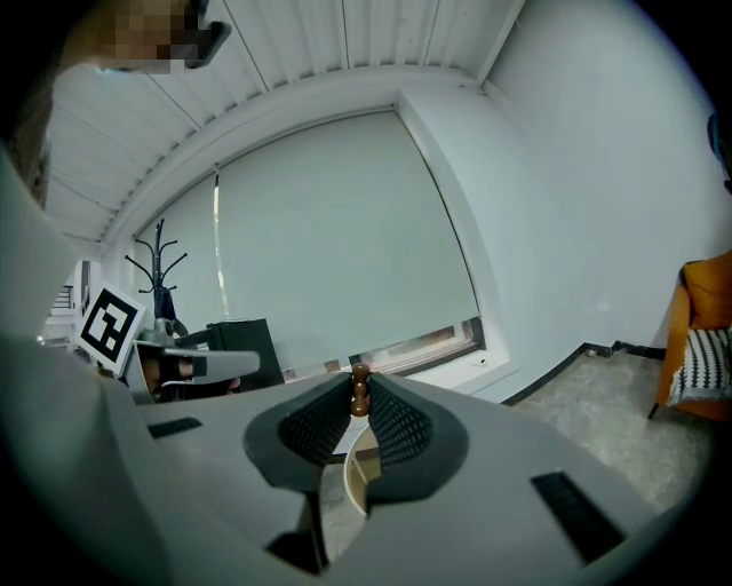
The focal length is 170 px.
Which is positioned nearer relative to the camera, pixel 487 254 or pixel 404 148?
pixel 487 254

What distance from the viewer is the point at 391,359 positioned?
1.308 meters

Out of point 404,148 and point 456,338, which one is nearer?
point 404,148

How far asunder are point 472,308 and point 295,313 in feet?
3.770

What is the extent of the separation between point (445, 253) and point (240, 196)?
1578mm

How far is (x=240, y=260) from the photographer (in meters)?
1.069

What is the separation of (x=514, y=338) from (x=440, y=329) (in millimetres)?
457

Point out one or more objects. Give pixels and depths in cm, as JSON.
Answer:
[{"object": "spoon", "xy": [359, 378], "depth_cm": 10.1}]

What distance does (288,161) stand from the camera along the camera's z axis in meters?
1.087

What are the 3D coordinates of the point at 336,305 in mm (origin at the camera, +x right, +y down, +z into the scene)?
(-178, 87, 1046)

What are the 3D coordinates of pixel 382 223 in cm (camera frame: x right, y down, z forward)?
(10.6, -42.6, 105.7)

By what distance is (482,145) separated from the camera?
2.861 ft

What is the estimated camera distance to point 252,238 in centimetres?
107.1

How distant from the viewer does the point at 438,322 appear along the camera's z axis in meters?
1.031

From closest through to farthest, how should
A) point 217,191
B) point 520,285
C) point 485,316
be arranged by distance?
1. point 520,285
2. point 485,316
3. point 217,191

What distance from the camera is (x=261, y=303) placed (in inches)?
41.60

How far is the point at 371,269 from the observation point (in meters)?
1.048

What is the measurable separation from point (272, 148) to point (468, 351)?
223.0 cm
